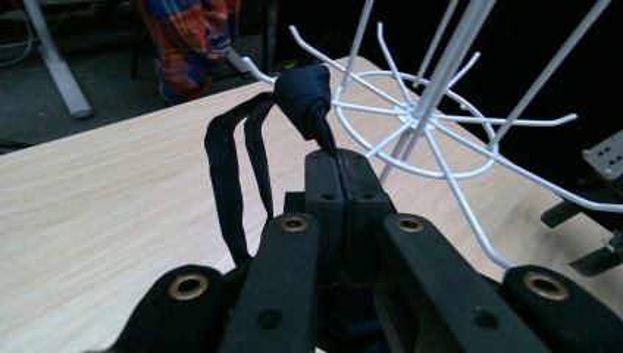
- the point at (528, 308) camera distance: 5.6 centimetres
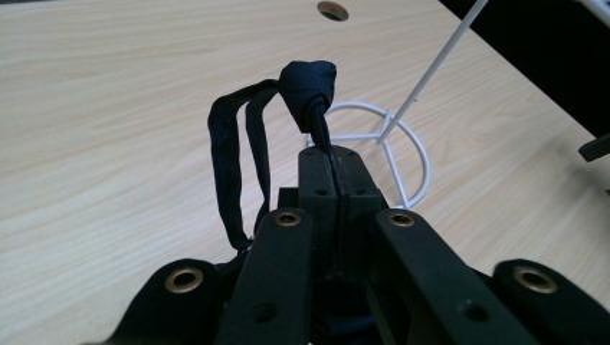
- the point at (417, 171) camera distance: 33.6 centimetres
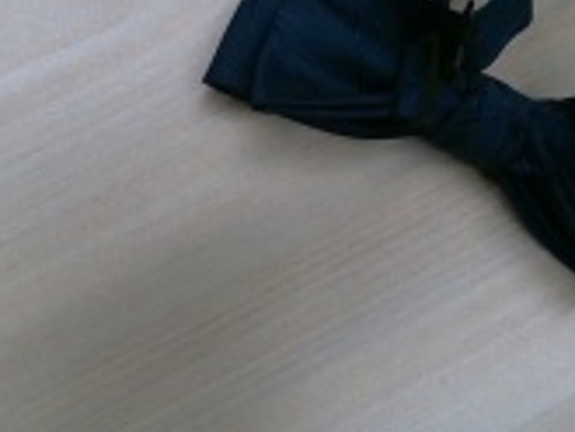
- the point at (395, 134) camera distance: 17.3 centimetres
